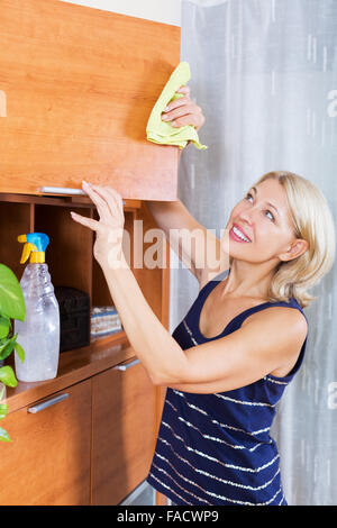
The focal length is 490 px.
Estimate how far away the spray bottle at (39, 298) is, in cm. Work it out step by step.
Endpoints: (36, 232), (36, 381)
Real size ≈ 36.3 cm
Size in pixels = 381 - 232 = 149 px
Depth = focal length × real size / size in pixels = 490 × 36.3 / 149 = 119.4 cm
